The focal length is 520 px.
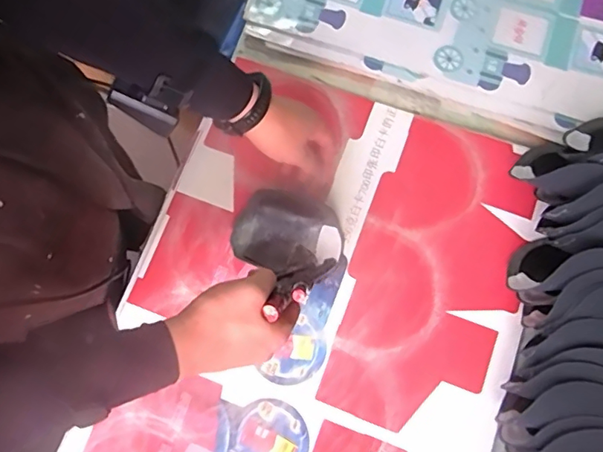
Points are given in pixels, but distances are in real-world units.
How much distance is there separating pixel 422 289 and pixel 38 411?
1.480ft

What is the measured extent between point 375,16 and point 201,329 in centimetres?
53.2

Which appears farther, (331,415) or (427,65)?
(427,65)

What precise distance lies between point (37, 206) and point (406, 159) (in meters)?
0.46

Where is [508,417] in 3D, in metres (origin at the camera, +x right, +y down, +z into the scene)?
(0.229, 0.212, 0.583)

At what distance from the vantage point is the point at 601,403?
54.1cm

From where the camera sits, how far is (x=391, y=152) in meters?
0.69

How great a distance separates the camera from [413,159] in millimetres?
686

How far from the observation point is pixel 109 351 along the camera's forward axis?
0.38 meters

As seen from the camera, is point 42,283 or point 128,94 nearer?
point 42,283

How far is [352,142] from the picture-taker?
68.8cm

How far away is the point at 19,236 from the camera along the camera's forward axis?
0.40 meters

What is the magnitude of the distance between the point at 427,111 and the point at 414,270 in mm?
222

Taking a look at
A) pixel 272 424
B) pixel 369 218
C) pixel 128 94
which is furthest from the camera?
pixel 369 218

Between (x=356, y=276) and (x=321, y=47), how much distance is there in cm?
31.7

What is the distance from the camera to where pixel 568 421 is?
55.8cm

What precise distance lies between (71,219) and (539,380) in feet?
1.64

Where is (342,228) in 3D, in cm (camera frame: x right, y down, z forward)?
(5.2, 0.3, 66.5)

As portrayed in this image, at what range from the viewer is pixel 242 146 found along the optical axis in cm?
66.8

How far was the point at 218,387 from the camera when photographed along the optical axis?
61.2cm

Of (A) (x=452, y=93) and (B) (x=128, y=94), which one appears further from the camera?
(A) (x=452, y=93)

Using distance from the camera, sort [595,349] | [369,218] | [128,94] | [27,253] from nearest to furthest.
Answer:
[27,253]
[128,94]
[595,349]
[369,218]

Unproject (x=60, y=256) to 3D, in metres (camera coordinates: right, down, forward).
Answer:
(-0.209, 0.027, 0.437)
